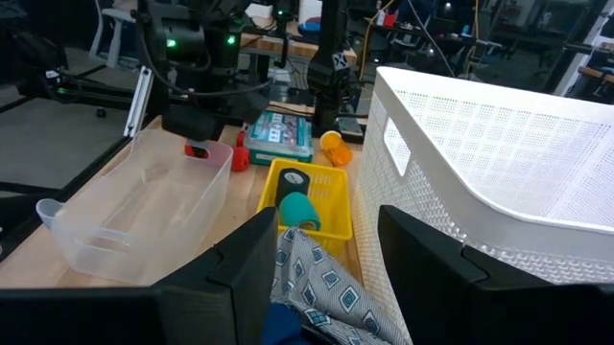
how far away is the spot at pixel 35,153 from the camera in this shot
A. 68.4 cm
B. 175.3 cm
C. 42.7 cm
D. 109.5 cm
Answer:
B
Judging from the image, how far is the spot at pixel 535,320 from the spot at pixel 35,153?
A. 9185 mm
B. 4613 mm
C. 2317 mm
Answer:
C
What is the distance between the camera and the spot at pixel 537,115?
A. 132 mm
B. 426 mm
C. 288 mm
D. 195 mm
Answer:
B
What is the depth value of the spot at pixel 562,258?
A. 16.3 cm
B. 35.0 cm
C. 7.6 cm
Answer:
A
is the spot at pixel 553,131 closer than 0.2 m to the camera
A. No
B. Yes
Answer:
A
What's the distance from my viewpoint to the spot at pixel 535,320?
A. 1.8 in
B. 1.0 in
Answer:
A
